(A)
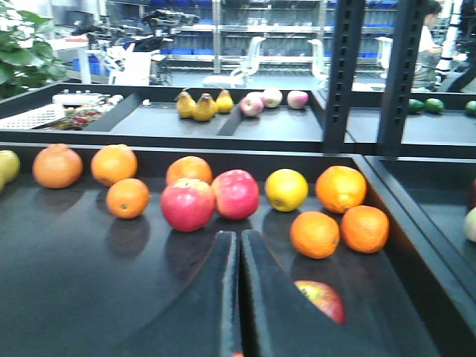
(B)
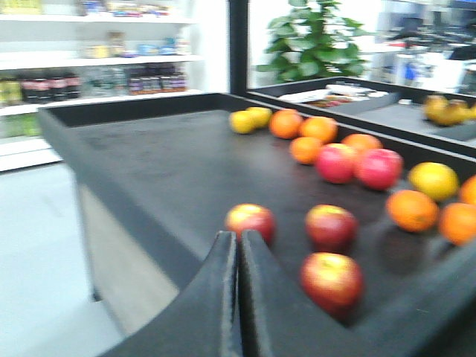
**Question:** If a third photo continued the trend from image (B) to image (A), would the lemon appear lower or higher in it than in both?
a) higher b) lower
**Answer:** b) lower

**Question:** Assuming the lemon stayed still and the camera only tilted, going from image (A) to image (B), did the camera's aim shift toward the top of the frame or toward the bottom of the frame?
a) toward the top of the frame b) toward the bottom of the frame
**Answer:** b) toward the bottom of the frame

